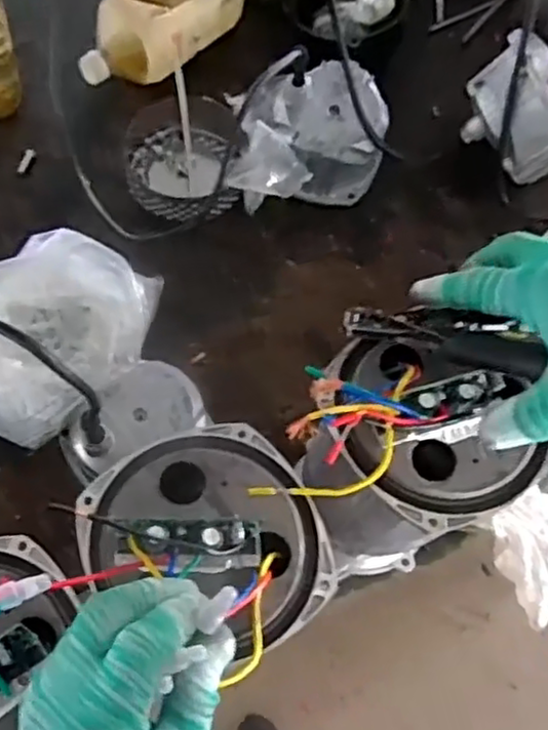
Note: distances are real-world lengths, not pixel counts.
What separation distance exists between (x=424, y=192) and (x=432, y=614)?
939mm

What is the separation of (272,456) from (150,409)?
0.204 metres

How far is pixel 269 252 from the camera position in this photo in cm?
75.6

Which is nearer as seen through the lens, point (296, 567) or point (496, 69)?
point (296, 567)

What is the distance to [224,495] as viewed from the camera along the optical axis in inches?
15.40

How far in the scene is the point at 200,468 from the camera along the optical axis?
39.9 cm

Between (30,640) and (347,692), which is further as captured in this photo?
(347,692)

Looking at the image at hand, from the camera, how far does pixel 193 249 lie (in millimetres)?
706

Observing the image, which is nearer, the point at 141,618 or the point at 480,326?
the point at 141,618

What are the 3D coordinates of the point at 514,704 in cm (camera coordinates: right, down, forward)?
(47.6, 68.4, 138.2)

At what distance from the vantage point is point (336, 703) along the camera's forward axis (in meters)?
1.320

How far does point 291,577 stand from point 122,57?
0.675m

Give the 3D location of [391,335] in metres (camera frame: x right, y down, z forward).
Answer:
(0.068, -0.015, 0.431)

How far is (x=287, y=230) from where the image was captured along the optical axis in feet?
2.536

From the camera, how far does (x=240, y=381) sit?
700mm

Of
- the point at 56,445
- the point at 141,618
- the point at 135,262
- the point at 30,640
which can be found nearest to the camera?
the point at 141,618

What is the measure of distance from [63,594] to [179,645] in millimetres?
107

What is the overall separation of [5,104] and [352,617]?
110.9cm

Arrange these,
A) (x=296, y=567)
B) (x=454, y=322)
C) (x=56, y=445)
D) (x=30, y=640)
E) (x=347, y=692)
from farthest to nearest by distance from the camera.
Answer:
(x=347, y=692)
(x=56, y=445)
(x=454, y=322)
(x=296, y=567)
(x=30, y=640)

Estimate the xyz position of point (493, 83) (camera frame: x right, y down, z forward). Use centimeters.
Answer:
(21.6, -28.0, 77.7)

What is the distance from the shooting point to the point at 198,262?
0.711 m

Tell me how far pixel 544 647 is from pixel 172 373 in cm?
118.9

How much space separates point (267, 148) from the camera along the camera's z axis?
0.737 metres
